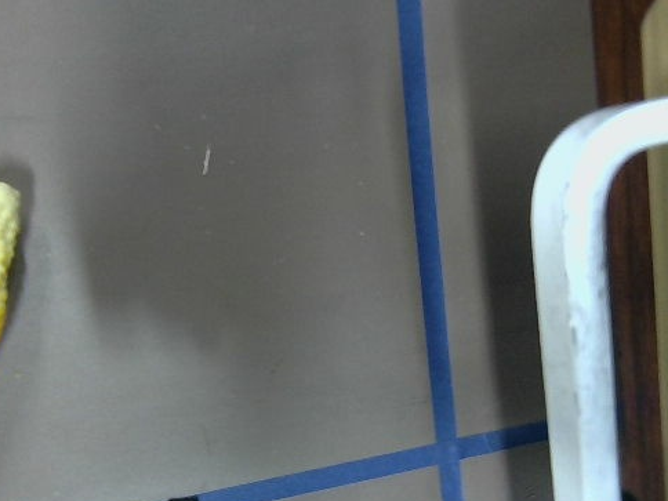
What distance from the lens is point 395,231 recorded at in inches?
10.16

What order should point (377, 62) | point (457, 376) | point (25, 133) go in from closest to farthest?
point (25, 133) < point (377, 62) < point (457, 376)

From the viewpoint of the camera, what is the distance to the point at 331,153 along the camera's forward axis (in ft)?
0.81

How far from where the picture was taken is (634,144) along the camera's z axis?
13.7 centimetres

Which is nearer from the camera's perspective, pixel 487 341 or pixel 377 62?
pixel 377 62

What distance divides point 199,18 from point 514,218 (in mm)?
147

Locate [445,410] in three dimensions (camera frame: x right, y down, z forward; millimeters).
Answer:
(48, 69, 272)

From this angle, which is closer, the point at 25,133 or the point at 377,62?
the point at 25,133

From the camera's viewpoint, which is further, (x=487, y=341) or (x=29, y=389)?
(x=487, y=341)

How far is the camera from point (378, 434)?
0.27 metres

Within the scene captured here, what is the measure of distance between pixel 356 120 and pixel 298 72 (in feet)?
0.09

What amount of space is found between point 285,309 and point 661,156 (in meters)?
0.14

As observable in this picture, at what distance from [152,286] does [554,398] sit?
0.502ft

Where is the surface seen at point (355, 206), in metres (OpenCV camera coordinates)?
(0.008, -0.017, 0.253)

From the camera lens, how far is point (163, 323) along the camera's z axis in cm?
24.0

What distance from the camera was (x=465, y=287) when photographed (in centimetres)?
26.8

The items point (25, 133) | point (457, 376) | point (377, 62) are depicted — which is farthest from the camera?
point (457, 376)

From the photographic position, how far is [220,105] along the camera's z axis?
237mm

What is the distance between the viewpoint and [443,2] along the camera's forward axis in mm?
252

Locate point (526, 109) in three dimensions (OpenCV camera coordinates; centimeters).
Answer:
(7.9, -5.8, 26.6)

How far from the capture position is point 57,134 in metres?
0.23

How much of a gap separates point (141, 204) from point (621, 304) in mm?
168

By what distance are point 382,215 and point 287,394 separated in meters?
0.08
